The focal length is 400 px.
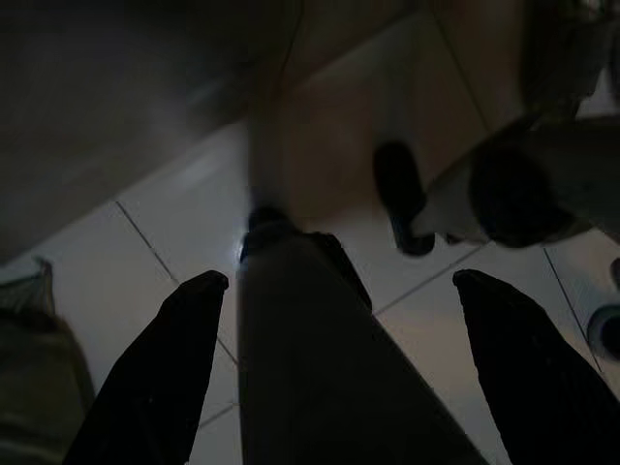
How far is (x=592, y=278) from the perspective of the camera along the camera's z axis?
2.274ft

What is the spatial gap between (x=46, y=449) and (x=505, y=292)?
685 mm

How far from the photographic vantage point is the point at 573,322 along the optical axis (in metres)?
0.706

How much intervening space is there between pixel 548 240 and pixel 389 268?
0.360 metres

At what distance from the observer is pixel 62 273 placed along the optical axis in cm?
58.0

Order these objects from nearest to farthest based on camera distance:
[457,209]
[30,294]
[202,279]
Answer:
[202,279] < [457,209] < [30,294]

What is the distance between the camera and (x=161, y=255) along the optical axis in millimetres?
597

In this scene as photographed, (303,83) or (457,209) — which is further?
(303,83)

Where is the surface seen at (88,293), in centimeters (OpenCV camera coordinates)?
(-34.1, 9.5, 59.1)

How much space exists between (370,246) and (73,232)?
1.478 ft

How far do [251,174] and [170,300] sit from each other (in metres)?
0.511

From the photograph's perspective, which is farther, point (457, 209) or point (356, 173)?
point (356, 173)

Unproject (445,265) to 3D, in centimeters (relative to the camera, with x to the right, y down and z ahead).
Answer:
(21.9, 6.0, 65.8)

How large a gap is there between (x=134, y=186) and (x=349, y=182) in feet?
1.050

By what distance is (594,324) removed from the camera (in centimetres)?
68.9

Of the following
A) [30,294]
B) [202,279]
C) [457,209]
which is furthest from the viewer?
[30,294]

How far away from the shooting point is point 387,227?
0.639 metres

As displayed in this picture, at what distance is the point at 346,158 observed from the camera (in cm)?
61.3

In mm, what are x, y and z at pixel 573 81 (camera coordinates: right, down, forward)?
(393, -225, 595)

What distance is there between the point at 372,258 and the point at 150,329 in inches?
22.49

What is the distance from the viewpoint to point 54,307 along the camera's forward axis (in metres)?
0.579

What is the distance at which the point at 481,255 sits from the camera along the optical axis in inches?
25.94

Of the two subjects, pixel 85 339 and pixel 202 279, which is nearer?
pixel 202 279
